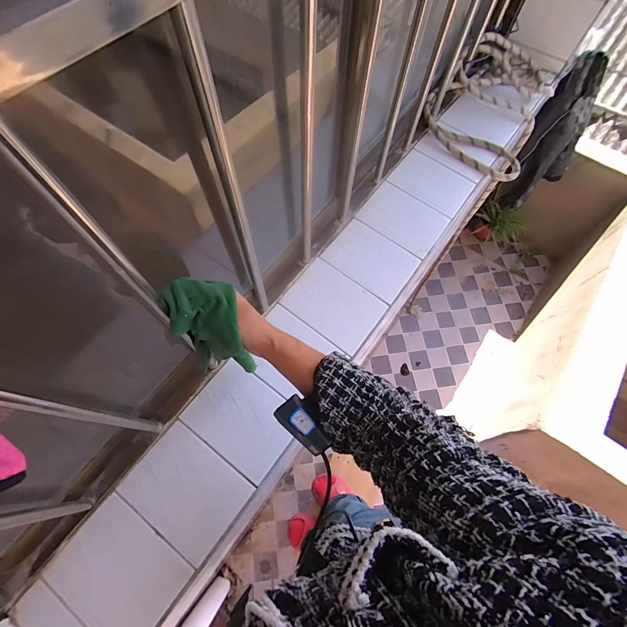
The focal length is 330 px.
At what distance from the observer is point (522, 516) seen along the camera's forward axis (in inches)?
8.23

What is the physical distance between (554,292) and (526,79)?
3.745 feet

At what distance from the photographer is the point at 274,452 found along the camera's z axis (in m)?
0.56

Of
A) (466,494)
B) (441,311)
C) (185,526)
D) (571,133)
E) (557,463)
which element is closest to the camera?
(466,494)

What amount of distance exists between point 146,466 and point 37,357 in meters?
0.27

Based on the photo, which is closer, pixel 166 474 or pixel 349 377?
pixel 349 377

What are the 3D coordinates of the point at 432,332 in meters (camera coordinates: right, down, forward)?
(0.628, 0.100, 1.745)

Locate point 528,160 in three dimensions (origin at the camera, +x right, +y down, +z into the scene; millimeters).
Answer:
(954, -679, 1463)

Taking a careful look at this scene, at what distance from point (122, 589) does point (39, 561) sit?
0.12 m

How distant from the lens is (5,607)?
44.7 centimetres

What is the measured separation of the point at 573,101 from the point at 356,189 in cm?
105.8

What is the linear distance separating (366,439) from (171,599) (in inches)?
15.89

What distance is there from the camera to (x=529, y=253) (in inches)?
74.74

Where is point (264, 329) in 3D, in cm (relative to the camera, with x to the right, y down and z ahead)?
(-5.9, 2.0, 39.5)

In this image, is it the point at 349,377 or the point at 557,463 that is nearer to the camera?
the point at 349,377

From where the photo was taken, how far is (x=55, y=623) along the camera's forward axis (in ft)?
1.49

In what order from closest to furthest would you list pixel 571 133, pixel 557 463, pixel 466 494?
1. pixel 466 494
2. pixel 557 463
3. pixel 571 133

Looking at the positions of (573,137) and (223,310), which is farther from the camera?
(573,137)

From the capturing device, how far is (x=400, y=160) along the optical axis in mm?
811

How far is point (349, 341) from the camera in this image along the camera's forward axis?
25.38 inches

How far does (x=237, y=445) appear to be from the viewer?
22.00 inches

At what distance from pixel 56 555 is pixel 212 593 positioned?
954 millimetres

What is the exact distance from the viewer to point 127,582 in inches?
18.92
